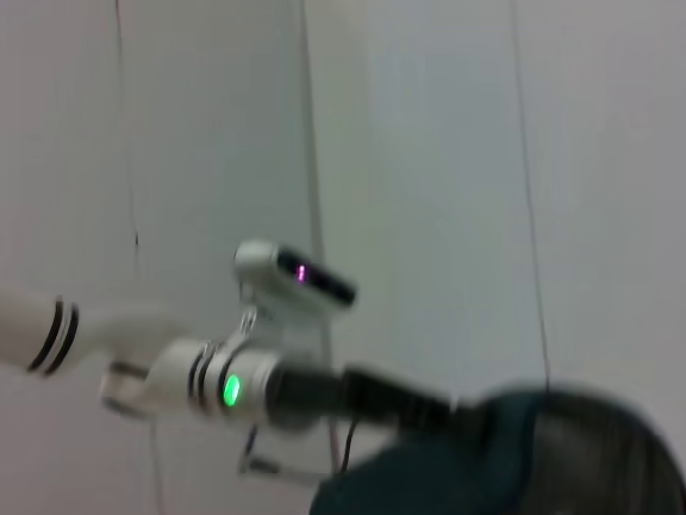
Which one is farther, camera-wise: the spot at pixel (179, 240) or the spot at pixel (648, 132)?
the spot at pixel (179, 240)

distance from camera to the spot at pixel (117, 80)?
4.3 ft

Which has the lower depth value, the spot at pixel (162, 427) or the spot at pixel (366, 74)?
the spot at pixel (366, 74)

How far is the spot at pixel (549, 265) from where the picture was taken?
2.4 ft

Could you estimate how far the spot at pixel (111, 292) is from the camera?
4.3 ft

